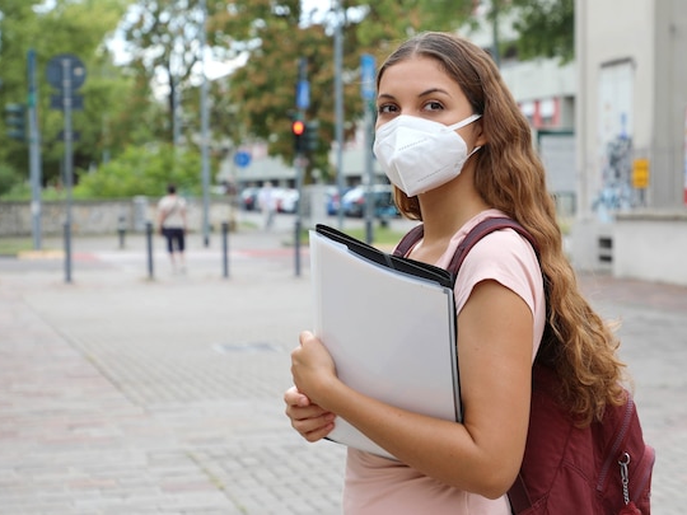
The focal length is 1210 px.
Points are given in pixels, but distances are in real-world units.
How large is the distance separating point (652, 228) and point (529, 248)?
17501mm

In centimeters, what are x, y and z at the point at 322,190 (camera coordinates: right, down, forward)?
(-71, -227, 4058)

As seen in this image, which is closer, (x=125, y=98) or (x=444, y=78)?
(x=444, y=78)

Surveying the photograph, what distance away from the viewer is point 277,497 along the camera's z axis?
19.5 ft

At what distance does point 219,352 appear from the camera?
1145cm

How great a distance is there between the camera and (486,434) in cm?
188

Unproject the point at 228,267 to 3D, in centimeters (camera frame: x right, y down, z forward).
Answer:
(-220, 19, 2313)

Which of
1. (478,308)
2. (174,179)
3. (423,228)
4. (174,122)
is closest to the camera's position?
(478,308)

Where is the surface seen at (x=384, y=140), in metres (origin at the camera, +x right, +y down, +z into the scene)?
(0.07, -0.21, 2.13)

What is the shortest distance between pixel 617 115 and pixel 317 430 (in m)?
19.3

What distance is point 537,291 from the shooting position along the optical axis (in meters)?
1.98

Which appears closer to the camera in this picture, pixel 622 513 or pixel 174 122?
pixel 622 513

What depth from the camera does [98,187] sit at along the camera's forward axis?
43.1 metres

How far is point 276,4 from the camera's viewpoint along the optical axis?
146ft

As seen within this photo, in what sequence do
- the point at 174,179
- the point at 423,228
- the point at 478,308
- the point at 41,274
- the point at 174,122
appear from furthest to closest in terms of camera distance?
the point at 174,122 → the point at 174,179 → the point at 41,274 → the point at 423,228 → the point at 478,308

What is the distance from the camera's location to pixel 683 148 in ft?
62.4

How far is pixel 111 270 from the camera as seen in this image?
2374 cm

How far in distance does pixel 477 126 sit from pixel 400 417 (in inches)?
21.2

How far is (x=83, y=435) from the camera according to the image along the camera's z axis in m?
7.40

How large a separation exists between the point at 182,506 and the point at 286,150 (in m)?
38.7

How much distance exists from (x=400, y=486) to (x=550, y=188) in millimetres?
625

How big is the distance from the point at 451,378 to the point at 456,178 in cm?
40

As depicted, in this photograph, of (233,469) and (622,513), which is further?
(233,469)
